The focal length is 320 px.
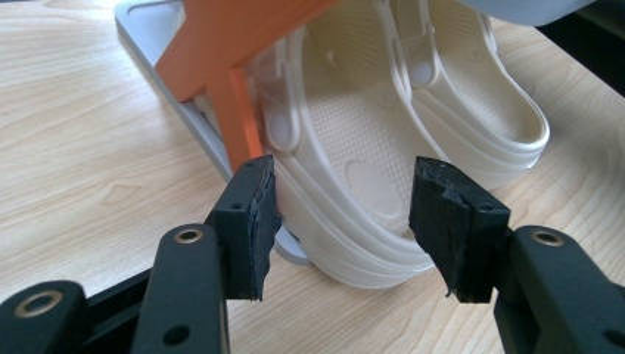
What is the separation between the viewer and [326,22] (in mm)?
229

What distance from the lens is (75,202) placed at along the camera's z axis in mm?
175

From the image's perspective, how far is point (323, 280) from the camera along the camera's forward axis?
7.44 inches

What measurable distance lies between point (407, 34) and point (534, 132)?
11.3 cm

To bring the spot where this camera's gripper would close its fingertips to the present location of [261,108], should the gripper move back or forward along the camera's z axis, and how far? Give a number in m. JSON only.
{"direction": "forward", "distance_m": 0.049}

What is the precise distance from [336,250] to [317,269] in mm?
42

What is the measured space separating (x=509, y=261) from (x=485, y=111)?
8.59 inches

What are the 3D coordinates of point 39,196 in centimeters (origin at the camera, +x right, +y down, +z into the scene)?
(-14.8, 1.1, 17.2)

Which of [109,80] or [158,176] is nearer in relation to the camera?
[158,176]

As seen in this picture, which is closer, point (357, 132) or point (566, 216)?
point (357, 132)

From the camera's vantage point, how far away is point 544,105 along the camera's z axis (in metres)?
0.369

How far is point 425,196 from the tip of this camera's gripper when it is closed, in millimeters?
29

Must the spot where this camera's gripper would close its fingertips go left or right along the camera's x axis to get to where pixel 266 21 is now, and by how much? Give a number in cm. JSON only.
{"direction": "left", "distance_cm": 2.6}

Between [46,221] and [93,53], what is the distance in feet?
0.443

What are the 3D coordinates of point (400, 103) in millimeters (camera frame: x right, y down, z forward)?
(52, -42, 187)

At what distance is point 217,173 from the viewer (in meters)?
0.208

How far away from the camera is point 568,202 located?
0.287m

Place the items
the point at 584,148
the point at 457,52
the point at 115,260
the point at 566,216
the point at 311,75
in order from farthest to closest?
the point at 584,148 > the point at 566,216 > the point at 457,52 > the point at 311,75 > the point at 115,260

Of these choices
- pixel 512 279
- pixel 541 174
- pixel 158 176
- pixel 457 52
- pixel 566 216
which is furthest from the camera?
pixel 541 174

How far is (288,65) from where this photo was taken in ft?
0.484

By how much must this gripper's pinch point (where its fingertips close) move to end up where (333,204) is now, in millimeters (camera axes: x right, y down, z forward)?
(0, 6, 36)

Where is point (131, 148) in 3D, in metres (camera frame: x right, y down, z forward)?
(-0.114, -0.018, 0.202)

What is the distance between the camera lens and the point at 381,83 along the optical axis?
0.643ft

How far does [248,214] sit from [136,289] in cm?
2.9

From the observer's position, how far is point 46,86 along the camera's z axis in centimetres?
20.9

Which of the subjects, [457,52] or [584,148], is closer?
[457,52]
